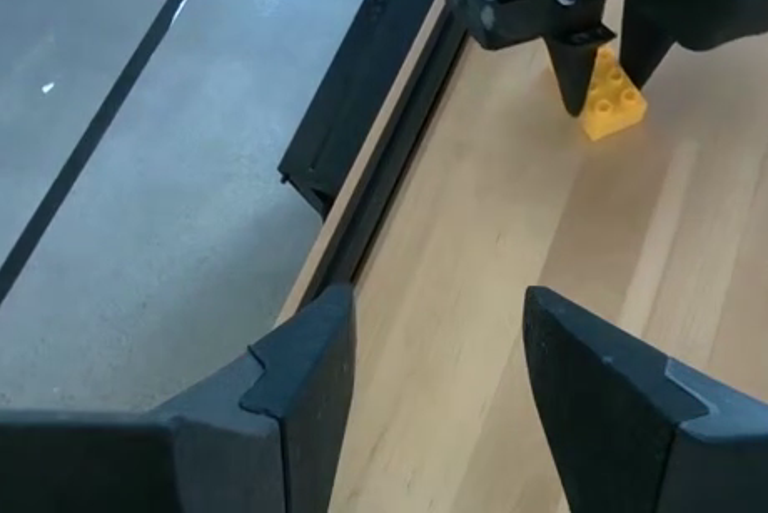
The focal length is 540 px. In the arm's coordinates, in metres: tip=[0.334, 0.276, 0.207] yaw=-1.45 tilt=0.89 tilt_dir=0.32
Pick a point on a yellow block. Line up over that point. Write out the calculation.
Yellow block: at (615, 106)
Spot straight below the gripper: (507, 441)
Gap right in the picture ≈ 0.086 m
Gap up in the picture ≈ 0.185 m
Picture right, in the arm's axes = (cos(yaw), sin(yaw)) = (cos(-1.45), sin(-1.45)) = (0.121, -0.993)
Picture up, in the arm's axes = (-sin(yaw), cos(yaw)) = (0.993, 0.121)
Move = gap right × picture right + gap up × picture up = 0.086 × (0.121, -0.993) + 0.185 × (0.993, 0.121) = (0.194, -0.063) m
New position = tip + move = (0.334, 0.276) + (0.194, -0.063) = (0.528, 0.213) m
Distance to move = √(0.194² + (-0.063)²) = 0.204 m
Lined up to begin with (within 0.02 m)? 0.204 ≥ 0.02, so no
